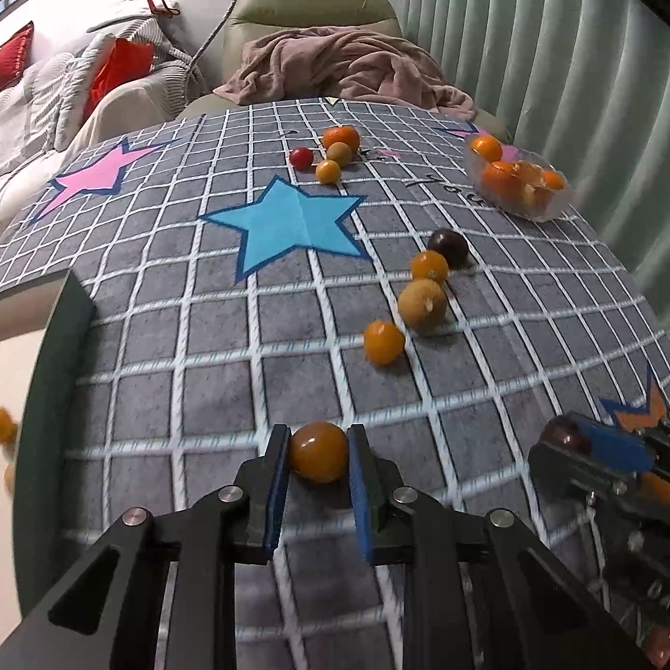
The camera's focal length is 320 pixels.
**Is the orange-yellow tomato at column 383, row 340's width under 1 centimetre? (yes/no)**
no

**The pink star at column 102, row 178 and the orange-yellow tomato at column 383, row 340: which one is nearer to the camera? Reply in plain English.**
The orange-yellow tomato sits closer.

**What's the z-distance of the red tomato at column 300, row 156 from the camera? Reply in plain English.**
Looks like 25.4 centimetres.

